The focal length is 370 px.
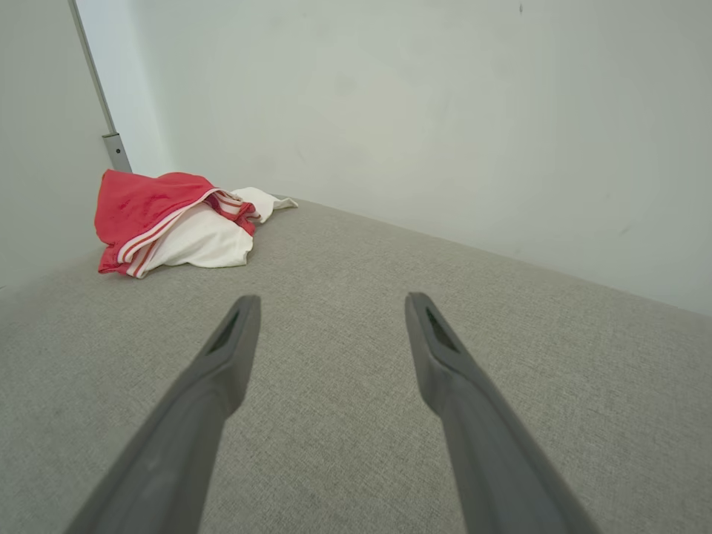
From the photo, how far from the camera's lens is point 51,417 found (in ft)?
0.77

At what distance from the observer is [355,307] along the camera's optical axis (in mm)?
303

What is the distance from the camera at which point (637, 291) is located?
1.556 ft

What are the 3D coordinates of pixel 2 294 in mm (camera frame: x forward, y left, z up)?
(390, 410, -31)

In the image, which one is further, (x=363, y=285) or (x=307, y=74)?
(x=307, y=74)

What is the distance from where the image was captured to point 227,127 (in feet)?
2.83

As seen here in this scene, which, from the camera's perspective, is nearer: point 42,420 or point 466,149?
point 42,420

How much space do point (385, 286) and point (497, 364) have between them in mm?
120

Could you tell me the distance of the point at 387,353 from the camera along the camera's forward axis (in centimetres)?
25.5

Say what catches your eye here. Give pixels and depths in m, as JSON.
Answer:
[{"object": "garment", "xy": [167, 218], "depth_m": 0.388}]

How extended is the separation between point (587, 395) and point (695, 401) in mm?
67

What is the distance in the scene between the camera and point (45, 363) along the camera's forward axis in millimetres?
279

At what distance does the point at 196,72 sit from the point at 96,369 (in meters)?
0.81

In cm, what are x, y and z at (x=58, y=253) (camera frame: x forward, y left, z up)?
(93.2, 80.1, 3.9)

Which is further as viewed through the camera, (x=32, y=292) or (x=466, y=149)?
(x=466, y=149)

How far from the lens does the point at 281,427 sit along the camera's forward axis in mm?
211

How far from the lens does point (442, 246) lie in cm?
40.9

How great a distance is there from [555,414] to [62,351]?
0.38 meters
